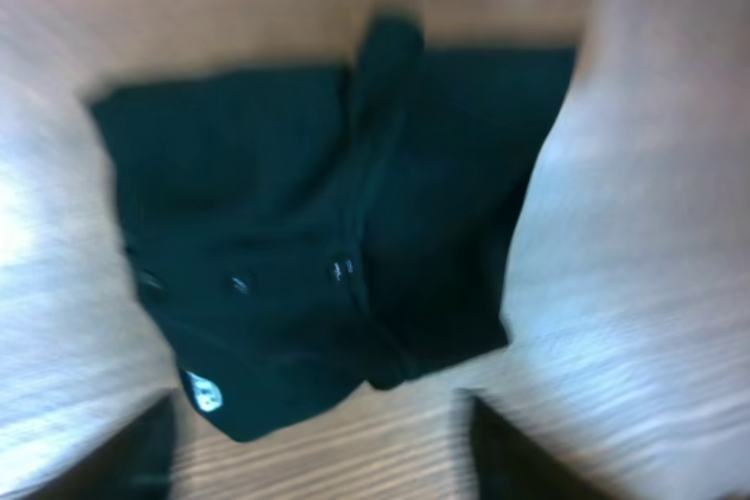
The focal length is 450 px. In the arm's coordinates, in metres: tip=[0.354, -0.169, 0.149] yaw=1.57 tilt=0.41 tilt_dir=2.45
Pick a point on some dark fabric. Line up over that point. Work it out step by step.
Dark fabric: pixel (320, 181)
Spot straight below the gripper: (246, 271)
Offset right in the picture: about 0.041 m
Offset up in the picture: about 0.049 m
Picture right, in the arm's axes = (cos(yaw), sin(yaw)) = (cos(1.57), sin(1.57)) = (0.001, 1.000)
Picture up, in the arm's axes = (-sin(yaw), cos(yaw)) = (-1.000, 0.001)
Move = offset right * picture right + offset up * picture up = 0.041 * (0.001, 1.000) + 0.049 * (-1.000, 0.001) = (-0.049, 0.041) m
Goal = tip + move = (0.354, -0.169) + (-0.049, 0.041) = (0.305, -0.128) m
Length of the move = sqrt((-0.049)^2 + 0.041^2) = 0.064 m
Already lined up (within 0.02 m)? 0.064 >= 0.02, so no
